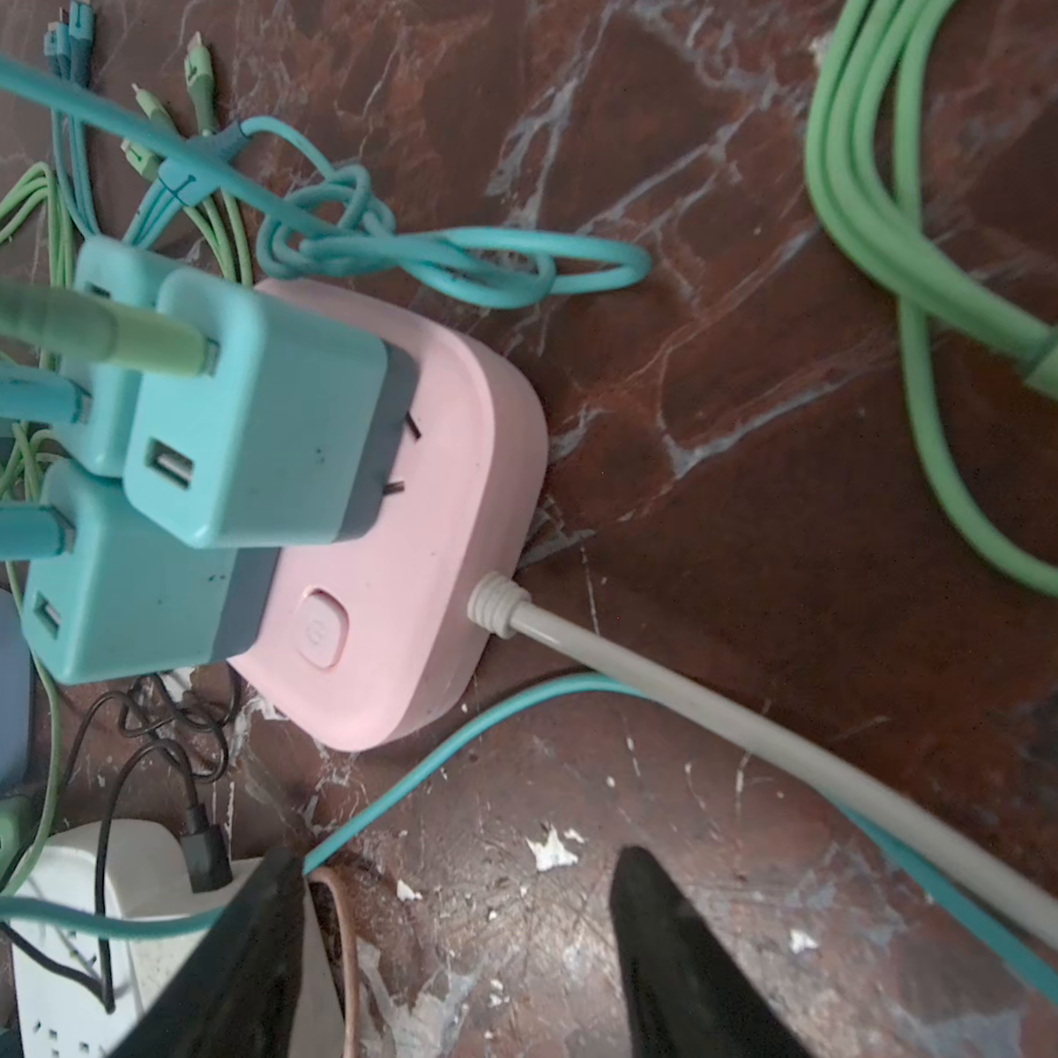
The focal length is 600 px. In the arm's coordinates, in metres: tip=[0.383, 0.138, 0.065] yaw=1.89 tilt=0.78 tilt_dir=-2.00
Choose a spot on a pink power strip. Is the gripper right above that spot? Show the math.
Pink power strip: pixel (362, 655)
Spot straight below the gripper: (581, 768)
Gap right in the picture ~ -0.039 m
Gap up in the picture ~ 0.025 m
Picture right, in the arm's axes = (cos(yaw), sin(yaw)) = (cos(1.89), sin(1.89)) = (-0.314, 0.949)
Picture up, in the arm's axes = (-sin(yaw), cos(yaw)) = (-0.949, -0.314)
Move = gap right * picture right + gap up * picture up = -0.039 * (-0.314, 0.949) + 0.025 * (-0.949, -0.314) = (-0.011, -0.045) m
Target = tip + move = (0.383, 0.138) + (-0.011, -0.045) = (0.372, 0.093) m
Distance to move = sqrt((-0.011)**2 + (-0.045)**2) = 0.046 m
Lined up (within 0.02 m)? 0.046 >= 0.02, so no
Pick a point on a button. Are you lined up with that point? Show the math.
Button: pixel (322, 619)
Spot straight below the gripper: (581, 768)
Gap right in the picture ~ -0.050 m
Gap up in the picture ~ 0.032 m
Picture right, in the arm's axes = (cos(yaw), sin(yaw)) = (cos(1.89), sin(1.89)) = (-0.314, 0.949)
Picture up, in the arm's axes = (-sin(yaw), cos(yaw)) = (-0.949, -0.314)
Move = gap right * picture right + gap up * picture up = -0.050 * (-0.314, 0.949) + 0.032 * (-0.949, -0.314) = (-0.015, -0.057) m
Target = tip + move = (0.383, 0.138) + (-0.015, -0.057) = (0.368, 0.081) m
Distance to move = sqrt((-0.015)**2 + (-0.057)**2) = 0.059 m
Lined up (within 0.02 m)? 0.059 >= 0.02, so no
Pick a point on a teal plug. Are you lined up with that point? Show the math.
Teal plug: pixel (139, 604)
Spot straight below the gripper: (581, 768)
Gap right in the picture ~ -0.069 m
Gap up in the picture ~ 0.037 m
Picture right, in the arm's axes = (cos(yaw), sin(yaw)) = (cos(1.89), sin(1.89)) = (-0.314, 0.949)
Picture up, in the arm's axes = (-sin(yaw), cos(yaw)) = (-0.949, -0.314)
Move = gap right * picture right + gap up * picture up = -0.069 * (-0.314, 0.949) + 0.037 * (-0.949, -0.314) = (-0.013, -0.077) m
Target = tip + move = (0.383, 0.138) + (-0.013, -0.077) = (0.370, 0.061) m
Distance to move = sqrt((-0.013)**2 + (-0.077)**2) = 0.078 m
Lined up (within 0.02 m)? 0.078 >= 0.02, so no
